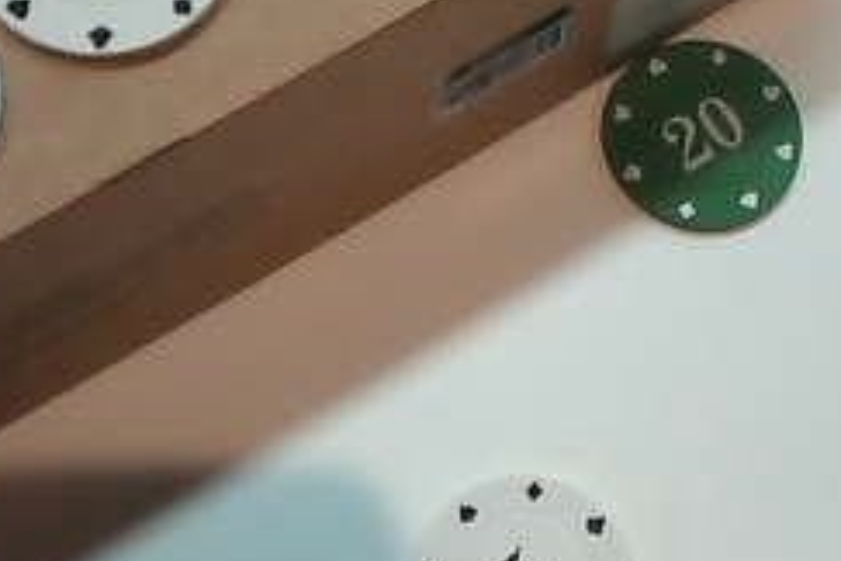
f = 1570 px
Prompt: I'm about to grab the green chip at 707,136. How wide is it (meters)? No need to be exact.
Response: 0.04 metres

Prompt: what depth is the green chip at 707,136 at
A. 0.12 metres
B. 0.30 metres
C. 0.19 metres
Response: B

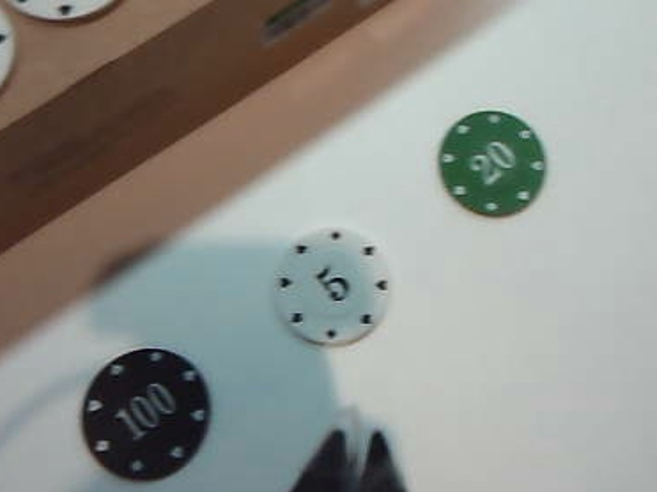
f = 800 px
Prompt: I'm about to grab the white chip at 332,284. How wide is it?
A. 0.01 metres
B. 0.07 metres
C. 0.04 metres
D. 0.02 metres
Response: C

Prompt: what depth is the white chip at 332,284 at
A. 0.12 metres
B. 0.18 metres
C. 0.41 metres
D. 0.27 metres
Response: D

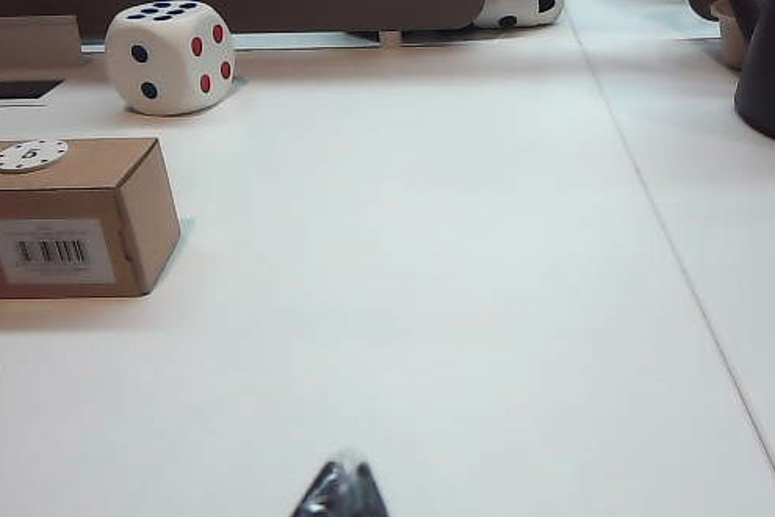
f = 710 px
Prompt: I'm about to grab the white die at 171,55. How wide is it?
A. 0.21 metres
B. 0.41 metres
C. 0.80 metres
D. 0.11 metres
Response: D

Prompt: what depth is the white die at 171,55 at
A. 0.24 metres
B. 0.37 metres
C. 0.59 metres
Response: C

